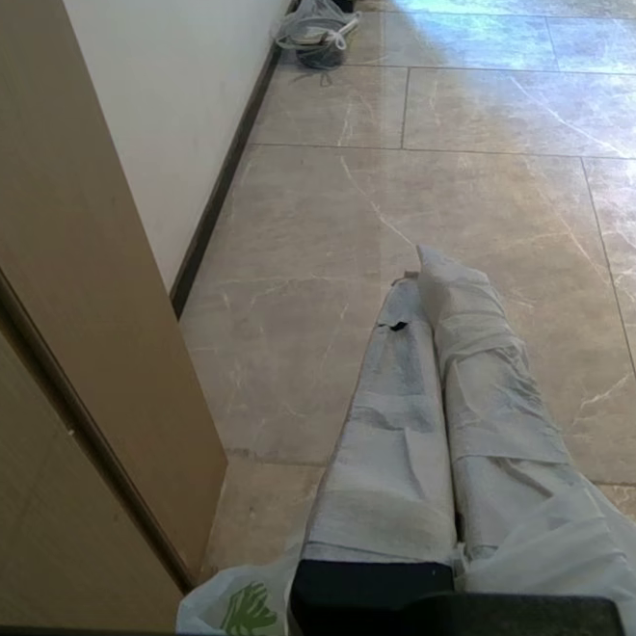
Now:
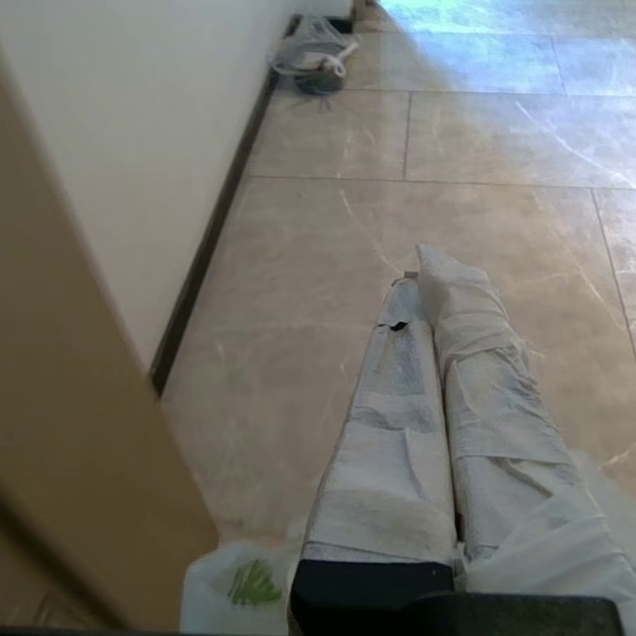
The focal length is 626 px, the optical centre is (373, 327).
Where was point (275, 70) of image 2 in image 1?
[278, 45]
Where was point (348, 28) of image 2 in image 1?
[349, 6]
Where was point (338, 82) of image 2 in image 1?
[339, 56]
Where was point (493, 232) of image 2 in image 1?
[487, 196]
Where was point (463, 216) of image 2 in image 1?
[458, 181]
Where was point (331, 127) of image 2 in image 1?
[331, 100]
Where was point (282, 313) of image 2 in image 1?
[286, 268]
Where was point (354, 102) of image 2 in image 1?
[354, 76]
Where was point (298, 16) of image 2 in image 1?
out of view
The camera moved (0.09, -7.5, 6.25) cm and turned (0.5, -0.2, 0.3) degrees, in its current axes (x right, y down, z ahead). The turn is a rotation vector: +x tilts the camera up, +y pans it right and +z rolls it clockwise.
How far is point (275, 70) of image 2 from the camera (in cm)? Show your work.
Match in image 1: (278, 45)
Lens distortion: small
Corrected for the turn = (278, 45) rotated by (-0.5, 0.2, -0.3) degrees = (279, 52)
Parallax in y = 52 - 70 = -18 px
Pixels from centre = 52 - 327 = -275 px
Depth = (focal length * move down - pixels from centre * move ahead) / parallax = (626 * (-7.5) - (-275) * 6.25) / (-18) = (-4695 - (-1718.75)) / (-18) = -2976.25 / (-18) = 165.3 cm
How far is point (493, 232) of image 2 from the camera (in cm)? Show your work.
Match in image 1: (487, 196)
Lens distortion: small
Corrected for the turn = (487, 196) rotated by (-0.5, 0.2, -0.3) degrees = (488, 201)
Parallax in y = 201 - 232 = -31 px
Pixels from centre = 201 - 327 = -126 px
Depth = (focal length * move down - pixels from centre * move ahead) / parallax = (626 * (-7.5) - (-126) * 6.25) / (-31) = (-4695 - (-787.5)) / (-31) = -3907.5 / (-31) = 126.0 cm
